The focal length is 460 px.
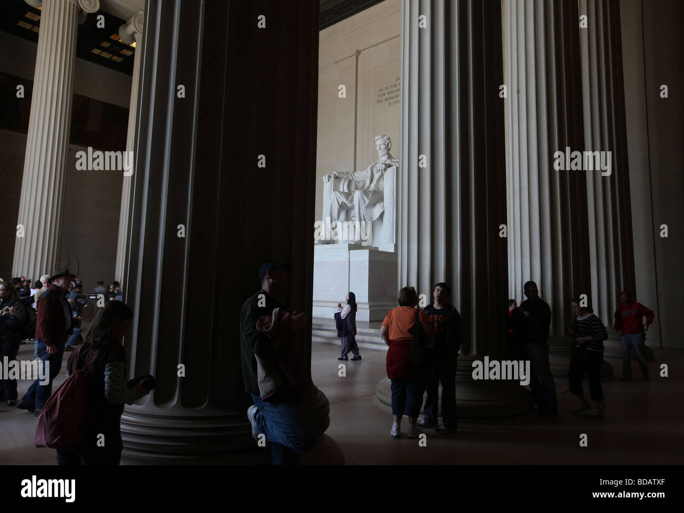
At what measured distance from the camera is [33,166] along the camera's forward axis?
51.3 ft

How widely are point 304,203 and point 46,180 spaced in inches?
617

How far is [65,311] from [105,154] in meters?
18.6

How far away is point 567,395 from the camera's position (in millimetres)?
6292

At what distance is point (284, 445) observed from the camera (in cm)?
248

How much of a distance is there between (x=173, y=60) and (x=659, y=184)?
13.3m

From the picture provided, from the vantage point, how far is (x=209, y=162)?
3023 mm

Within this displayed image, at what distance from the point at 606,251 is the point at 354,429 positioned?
766cm

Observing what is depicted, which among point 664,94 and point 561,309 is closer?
point 561,309

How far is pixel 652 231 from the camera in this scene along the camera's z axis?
40.5 ft

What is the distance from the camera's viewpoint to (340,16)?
23375 millimetres

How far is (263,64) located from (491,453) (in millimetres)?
3546

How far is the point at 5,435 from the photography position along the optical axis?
426cm

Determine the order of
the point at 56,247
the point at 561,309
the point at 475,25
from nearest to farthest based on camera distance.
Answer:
the point at 475,25
the point at 561,309
the point at 56,247

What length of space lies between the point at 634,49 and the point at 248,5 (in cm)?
1378

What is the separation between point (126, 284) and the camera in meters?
3.00

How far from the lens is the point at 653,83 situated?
12603 mm

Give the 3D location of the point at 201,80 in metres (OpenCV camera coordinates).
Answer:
(-0.92, -1.16, 3.04)

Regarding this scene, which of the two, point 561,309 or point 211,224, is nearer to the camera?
point 211,224

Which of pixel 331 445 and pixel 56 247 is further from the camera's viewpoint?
pixel 56 247

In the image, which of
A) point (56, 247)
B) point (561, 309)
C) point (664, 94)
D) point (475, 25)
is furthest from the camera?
point (56, 247)

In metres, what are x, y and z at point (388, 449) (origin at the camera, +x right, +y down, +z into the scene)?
(0.39, 1.63, 3.90)
